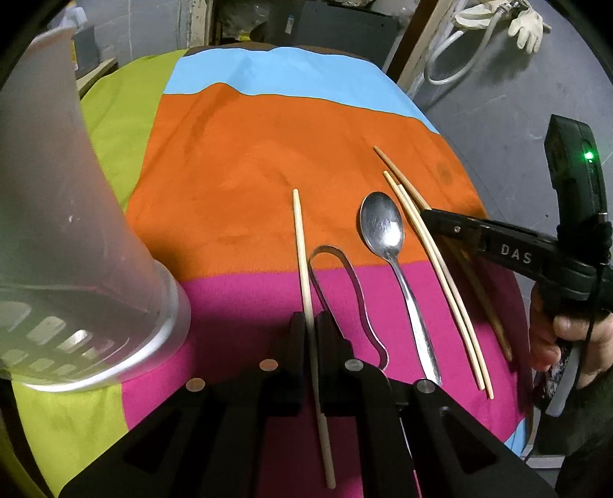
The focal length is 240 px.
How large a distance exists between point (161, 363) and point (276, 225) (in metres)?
0.106

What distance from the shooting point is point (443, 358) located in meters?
0.133

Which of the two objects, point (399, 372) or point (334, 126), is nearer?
point (399, 372)

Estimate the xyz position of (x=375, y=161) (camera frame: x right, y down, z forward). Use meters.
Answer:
(0.062, -0.088, 0.196)

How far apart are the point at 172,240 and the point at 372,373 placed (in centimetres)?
12.9

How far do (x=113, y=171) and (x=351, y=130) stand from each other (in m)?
0.221

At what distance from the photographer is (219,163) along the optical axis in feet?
0.503

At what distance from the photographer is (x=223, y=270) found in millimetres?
127

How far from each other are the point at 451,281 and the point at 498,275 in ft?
0.250

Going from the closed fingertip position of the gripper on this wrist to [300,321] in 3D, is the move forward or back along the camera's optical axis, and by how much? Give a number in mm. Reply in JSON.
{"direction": "back", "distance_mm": 20}

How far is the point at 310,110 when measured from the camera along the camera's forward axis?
20.5cm

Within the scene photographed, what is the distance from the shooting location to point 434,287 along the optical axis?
0.506 feet

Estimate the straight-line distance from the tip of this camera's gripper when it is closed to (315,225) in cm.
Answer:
6.1

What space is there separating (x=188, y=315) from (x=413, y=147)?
263mm

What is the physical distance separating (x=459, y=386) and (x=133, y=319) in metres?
0.194

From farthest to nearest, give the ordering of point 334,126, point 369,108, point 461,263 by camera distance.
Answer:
point 369,108 > point 334,126 > point 461,263

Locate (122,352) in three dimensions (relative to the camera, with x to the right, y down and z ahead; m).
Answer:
(-0.078, 0.040, 0.070)

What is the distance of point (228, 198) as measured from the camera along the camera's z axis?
14.5cm

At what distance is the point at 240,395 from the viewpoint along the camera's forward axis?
0.201 ft

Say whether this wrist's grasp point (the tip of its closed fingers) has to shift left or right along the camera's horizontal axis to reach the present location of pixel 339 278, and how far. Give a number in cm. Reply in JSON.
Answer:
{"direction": "right", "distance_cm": 2.0}

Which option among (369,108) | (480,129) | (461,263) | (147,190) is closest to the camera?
(147,190)

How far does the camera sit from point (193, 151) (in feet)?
0.494

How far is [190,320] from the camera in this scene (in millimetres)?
111

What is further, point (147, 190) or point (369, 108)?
point (369, 108)

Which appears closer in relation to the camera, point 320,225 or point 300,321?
point 300,321

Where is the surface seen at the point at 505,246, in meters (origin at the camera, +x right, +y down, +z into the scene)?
(0.109, -0.007, 0.096)

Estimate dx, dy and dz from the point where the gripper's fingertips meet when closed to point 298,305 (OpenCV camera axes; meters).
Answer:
(-0.005, -0.009, -0.002)
